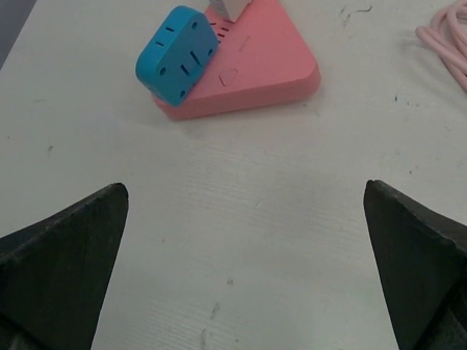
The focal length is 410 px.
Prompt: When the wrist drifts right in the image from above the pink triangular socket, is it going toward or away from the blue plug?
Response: away from

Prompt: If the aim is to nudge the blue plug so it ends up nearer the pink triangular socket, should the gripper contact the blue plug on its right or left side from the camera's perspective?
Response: left

